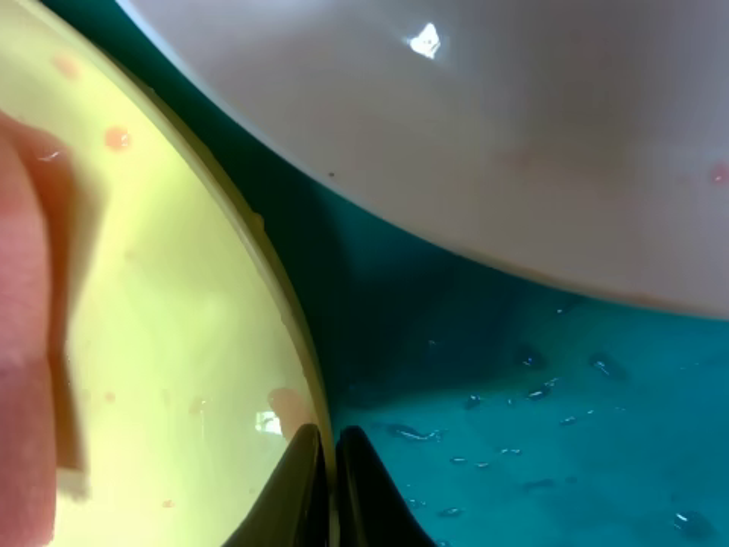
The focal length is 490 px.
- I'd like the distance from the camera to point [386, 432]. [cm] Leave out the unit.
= 10.5
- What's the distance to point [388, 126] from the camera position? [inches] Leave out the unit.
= 3.0
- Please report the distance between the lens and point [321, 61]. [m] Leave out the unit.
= 0.073
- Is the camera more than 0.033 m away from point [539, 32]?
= Yep
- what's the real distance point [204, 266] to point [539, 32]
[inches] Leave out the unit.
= 2.6
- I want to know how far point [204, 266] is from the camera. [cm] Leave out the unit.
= 9.3
